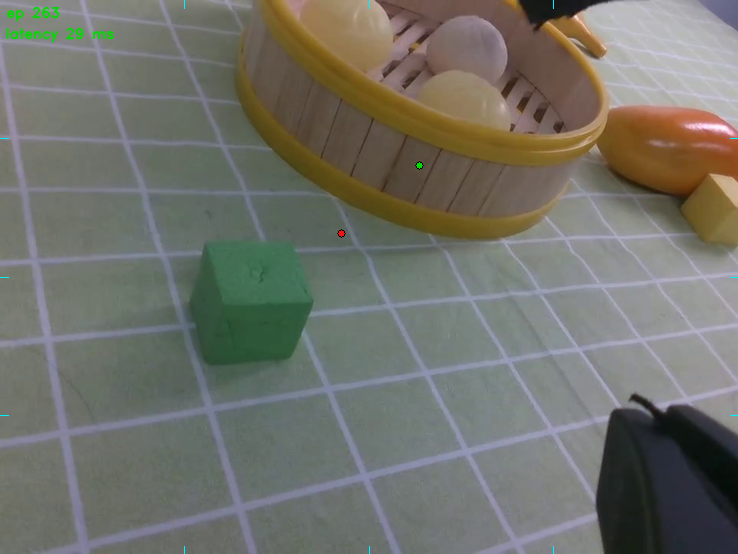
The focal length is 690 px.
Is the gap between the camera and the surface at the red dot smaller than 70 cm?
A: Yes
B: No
A: Yes

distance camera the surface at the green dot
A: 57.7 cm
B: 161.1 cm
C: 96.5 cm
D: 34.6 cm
D: 34.6 cm

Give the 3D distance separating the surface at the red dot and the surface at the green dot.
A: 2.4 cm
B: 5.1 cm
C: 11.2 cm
B: 5.1 cm

